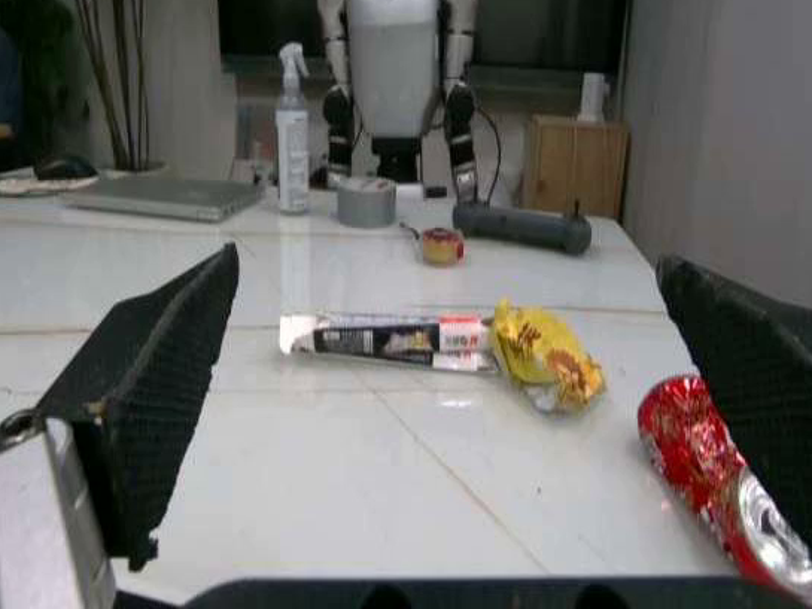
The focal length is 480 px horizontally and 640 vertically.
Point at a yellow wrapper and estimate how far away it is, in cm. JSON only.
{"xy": [543, 355], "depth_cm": 42.7}
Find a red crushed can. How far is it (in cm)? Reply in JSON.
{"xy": [683, 429], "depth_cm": 33.1}
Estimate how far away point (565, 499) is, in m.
0.323
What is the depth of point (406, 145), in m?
1.053
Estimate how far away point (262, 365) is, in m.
0.447
